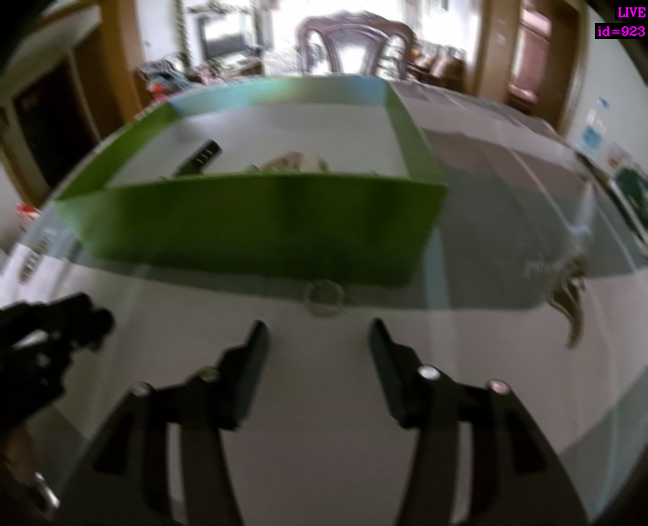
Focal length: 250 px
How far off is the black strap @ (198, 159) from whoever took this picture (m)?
0.214 m
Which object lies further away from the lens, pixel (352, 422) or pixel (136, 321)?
Pixel (136, 321)
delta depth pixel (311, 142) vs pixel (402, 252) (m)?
0.101 m
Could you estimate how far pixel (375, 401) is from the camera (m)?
0.107 m
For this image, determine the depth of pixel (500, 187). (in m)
0.214 m
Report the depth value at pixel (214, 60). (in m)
2.652 m
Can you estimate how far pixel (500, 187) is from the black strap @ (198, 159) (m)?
0.323 m
